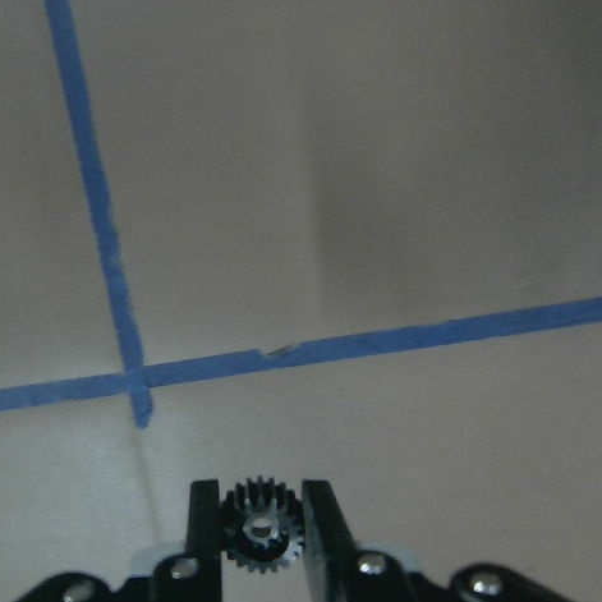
(1) Estimate the small dark toothed gear located at (x=260, y=514)'s real width, not how big it looks in the image. Roughly is fine. Tell me briefly.
Solution: Roughly 0.02 m.
